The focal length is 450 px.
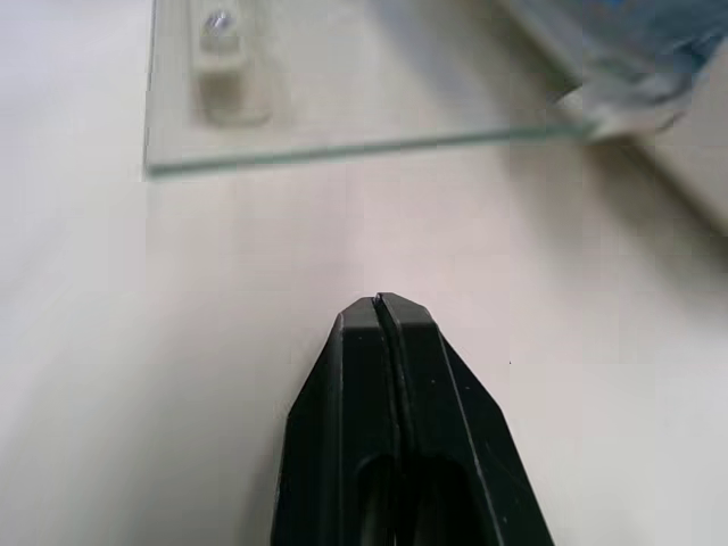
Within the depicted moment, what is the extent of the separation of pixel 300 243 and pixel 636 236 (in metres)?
0.097

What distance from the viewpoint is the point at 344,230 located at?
12.5cm

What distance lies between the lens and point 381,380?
6.5 cm

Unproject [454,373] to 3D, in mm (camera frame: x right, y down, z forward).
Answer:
(15, 16, 69)

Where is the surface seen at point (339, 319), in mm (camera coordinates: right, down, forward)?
(-3, 9, 83)

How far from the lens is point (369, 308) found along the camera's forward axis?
8.6 centimetres

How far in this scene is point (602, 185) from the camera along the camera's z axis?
0.454 feet

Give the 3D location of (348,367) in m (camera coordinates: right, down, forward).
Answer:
(-0.001, 0.014, 0.066)

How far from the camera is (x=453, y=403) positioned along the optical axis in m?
0.063

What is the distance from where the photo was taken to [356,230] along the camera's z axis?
4.93 inches

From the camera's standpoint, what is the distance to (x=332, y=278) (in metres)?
0.115

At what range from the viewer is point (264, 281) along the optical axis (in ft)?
0.373

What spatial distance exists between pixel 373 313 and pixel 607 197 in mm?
96

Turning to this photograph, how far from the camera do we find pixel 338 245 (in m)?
0.121

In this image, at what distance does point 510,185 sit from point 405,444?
0.332 feet
